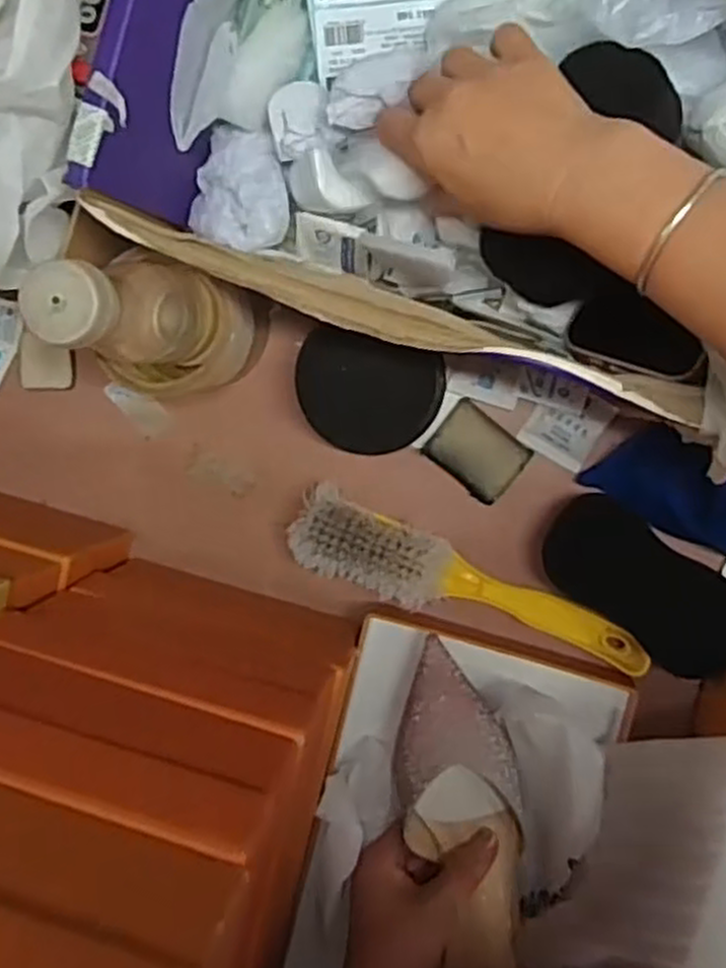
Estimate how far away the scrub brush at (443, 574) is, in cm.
51.8
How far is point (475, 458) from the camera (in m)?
0.53
